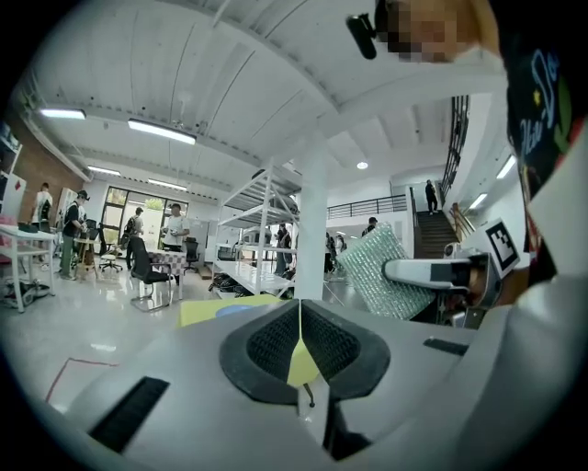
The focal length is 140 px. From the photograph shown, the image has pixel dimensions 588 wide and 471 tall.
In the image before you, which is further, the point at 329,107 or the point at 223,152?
the point at 223,152

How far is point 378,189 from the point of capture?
682.1cm

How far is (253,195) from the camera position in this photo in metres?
2.288

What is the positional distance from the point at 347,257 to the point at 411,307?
100 mm

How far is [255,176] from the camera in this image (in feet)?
6.325

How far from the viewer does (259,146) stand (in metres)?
2.459

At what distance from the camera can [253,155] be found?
9.046 feet

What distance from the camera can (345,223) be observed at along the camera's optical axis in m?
7.579

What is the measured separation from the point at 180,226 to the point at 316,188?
117.91 inches

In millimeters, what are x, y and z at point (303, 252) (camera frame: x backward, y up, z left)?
(-1553, -217, -75)

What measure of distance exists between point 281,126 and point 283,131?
0.103m

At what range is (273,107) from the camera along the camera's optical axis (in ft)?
5.163

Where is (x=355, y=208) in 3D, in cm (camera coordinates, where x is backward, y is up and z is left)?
(-745.4, 141.5, -328.5)

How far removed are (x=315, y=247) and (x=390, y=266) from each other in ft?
4.646

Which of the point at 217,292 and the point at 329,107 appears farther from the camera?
the point at 217,292

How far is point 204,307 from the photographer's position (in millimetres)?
637

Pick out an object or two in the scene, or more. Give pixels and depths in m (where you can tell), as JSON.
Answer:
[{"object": "white column", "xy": [312, 230], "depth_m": 1.558}, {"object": "plate", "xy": [226, 311]}, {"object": "scrubber", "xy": [369, 270], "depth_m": 0.157}, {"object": "yellow cloth", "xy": [207, 311], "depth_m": 0.607}]

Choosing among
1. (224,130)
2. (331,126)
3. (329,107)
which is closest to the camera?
(329,107)
